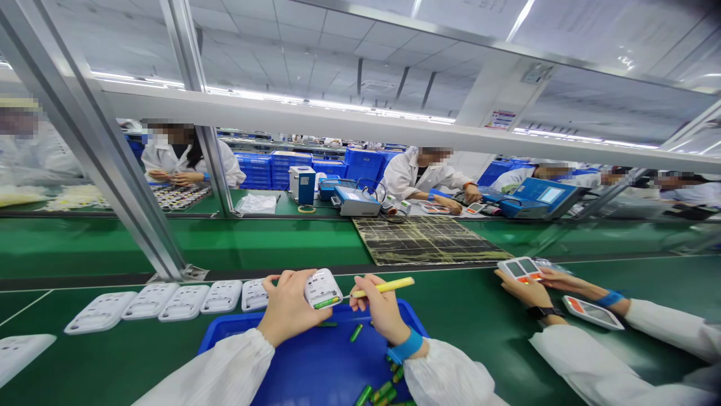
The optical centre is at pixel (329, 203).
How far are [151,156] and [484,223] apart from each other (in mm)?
2168

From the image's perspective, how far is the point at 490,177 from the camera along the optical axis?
3.832 metres

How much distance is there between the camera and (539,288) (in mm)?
457

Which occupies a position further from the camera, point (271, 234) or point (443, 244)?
point (271, 234)

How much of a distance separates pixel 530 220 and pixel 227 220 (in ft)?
5.901

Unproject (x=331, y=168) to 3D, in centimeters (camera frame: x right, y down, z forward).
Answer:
(2.6, -71.0, 271.2)

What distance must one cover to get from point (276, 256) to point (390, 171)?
0.940 m

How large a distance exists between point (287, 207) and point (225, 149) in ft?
1.965

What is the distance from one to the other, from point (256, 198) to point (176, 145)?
0.552m

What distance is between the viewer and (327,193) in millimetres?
962

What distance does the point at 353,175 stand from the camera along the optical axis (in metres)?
2.886

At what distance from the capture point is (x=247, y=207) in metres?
0.820

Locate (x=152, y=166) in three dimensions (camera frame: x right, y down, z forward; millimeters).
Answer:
(-1056, -292, 1050)

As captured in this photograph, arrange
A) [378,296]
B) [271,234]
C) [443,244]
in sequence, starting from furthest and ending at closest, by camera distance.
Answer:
[271,234], [443,244], [378,296]

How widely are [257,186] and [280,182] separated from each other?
17.25 inches

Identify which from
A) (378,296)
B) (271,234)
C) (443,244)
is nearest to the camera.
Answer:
(378,296)

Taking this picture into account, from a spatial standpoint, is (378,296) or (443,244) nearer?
(378,296)

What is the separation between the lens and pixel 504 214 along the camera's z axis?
1102 mm

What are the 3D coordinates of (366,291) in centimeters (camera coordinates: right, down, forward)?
(6.0, 18.7, 28.7)

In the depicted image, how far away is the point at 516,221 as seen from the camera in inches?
45.11

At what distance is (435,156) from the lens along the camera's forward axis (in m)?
1.039

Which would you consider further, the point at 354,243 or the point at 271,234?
the point at 271,234

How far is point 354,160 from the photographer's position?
274.5cm
